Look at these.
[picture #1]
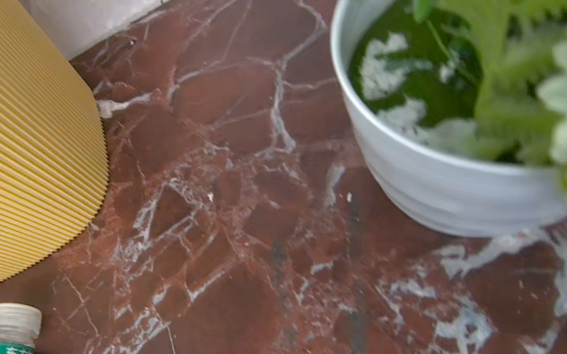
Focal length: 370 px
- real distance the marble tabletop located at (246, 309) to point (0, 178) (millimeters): 189
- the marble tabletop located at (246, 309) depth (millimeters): 245
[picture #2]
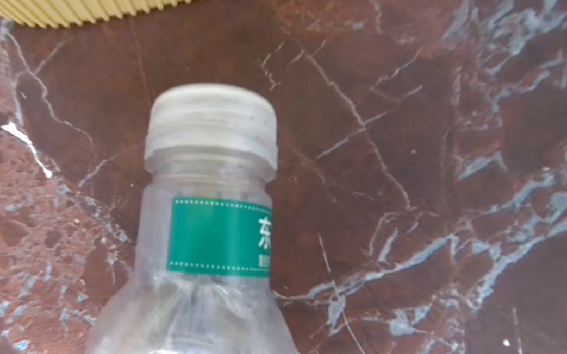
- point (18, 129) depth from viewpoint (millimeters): 124
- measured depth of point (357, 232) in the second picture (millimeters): 143
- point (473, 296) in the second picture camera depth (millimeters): 148
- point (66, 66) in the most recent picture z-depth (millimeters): 130
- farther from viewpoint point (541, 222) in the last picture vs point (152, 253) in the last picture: point (541, 222) in the last picture
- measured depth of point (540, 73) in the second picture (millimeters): 160
